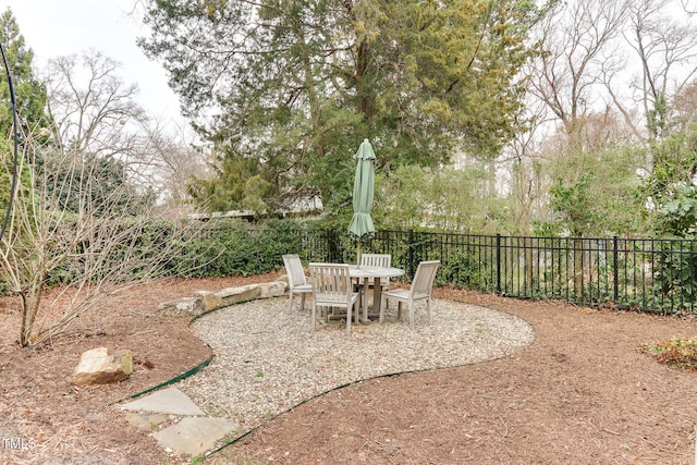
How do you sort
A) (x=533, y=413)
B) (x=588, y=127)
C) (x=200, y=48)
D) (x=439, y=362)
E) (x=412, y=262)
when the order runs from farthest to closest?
(x=588, y=127), (x=200, y=48), (x=412, y=262), (x=439, y=362), (x=533, y=413)

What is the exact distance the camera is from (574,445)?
2395 mm

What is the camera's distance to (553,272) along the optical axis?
22.6ft

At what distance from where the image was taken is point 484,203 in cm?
824

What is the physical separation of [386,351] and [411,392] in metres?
1.07

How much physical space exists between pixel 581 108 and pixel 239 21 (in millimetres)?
13605

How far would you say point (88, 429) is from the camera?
96.1 inches

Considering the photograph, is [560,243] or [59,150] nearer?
[59,150]

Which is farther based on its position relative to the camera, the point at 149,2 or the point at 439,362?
the point at 149,2

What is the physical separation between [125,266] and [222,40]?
298 inches

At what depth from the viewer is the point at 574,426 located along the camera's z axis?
2623 mm

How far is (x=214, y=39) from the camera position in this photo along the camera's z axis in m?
9.64

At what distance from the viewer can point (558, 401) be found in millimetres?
2984

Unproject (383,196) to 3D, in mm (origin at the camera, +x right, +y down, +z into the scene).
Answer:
(798, -810, 8750)

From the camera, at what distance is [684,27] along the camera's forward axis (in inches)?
553

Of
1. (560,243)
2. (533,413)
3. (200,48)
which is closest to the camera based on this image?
(533,413)

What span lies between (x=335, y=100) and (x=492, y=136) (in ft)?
13.7

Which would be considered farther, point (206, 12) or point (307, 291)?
point (206, 12)

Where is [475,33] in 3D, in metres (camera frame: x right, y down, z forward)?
(3.08, -4.83, 9.41)

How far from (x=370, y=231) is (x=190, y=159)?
42.2ft

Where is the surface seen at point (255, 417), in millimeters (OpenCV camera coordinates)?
(-671, 1333, 2795)

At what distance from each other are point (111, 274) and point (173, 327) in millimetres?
1142

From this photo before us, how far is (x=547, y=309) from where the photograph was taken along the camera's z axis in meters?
6.22
